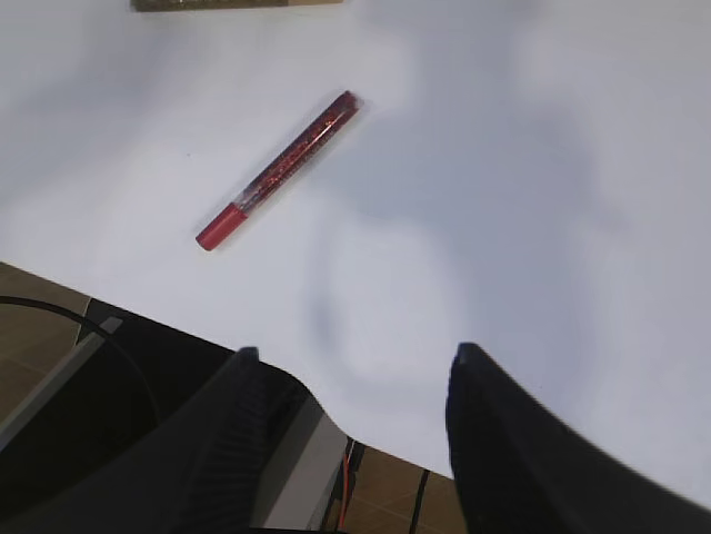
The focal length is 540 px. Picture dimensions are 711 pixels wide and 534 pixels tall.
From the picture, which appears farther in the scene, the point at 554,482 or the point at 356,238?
the point at 356,238

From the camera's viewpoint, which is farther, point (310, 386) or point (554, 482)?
point (310, 386)

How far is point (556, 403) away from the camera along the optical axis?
13.08 inches

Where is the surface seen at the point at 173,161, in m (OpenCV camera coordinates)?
(-0.116, -0.053, 0.346)

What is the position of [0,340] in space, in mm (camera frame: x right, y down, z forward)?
(-865, 230, 1331)

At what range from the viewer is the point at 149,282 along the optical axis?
0.349 meters

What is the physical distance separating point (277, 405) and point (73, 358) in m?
0.308

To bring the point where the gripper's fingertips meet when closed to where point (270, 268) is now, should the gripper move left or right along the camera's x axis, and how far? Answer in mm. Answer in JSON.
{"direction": "left", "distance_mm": 54}

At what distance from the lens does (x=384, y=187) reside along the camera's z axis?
1.106 feet

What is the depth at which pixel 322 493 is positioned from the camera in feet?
2.670

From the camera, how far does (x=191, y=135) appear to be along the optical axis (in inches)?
13.57

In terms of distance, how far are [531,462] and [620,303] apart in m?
0.287

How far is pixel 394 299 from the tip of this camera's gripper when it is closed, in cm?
21.9

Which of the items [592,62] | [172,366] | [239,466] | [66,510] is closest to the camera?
[66,510]

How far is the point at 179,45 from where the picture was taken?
1.129 feet

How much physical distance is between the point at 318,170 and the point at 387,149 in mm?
45

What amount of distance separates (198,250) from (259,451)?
0.250 meters

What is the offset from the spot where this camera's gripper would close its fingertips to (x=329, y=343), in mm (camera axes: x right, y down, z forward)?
(-17, 35, 220)

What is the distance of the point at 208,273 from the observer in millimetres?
346

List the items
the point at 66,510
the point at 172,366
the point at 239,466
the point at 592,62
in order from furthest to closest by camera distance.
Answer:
the point at 172,366
the point at 592,62
the point at 239,466
the point at 66,510

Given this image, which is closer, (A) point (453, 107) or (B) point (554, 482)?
(B) point (554, 482)

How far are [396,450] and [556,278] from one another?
0.473 feet

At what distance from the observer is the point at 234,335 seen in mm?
345

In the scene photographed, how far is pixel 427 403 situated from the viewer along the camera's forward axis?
338 mm

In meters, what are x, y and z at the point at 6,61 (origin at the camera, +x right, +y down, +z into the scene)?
(-0.226, -0.118, 0.352)

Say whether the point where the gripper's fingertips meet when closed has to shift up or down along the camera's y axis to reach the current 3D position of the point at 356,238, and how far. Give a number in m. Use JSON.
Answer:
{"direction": "up", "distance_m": 0.030}

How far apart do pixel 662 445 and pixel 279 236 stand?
10.37 inches
